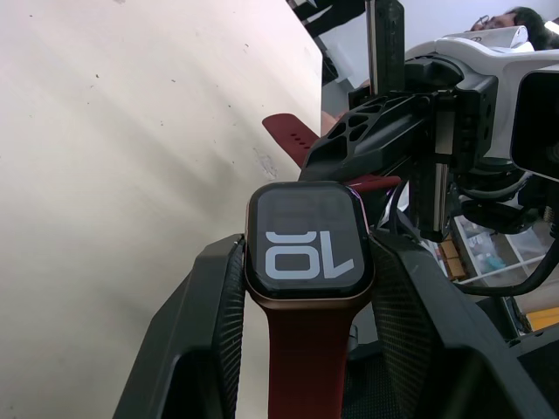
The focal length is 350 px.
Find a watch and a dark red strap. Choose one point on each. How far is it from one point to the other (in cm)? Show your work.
Watch: pixel (309, 270), depth ≈ 8.7 cm
Dark red strap: pixel (307, 340), depth ≈ 8.8 cm
Gap across the image ≈ 1.8 cm
Depth gap = 8.8 - 8.7 = 0.1 cm
Straight-line distance = √(gap across the image² + depth gap²) = √(1.8² + 0.1²) = 1.8 cm
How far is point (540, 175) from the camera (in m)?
0.137
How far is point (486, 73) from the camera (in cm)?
14.6
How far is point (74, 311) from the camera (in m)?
0.109
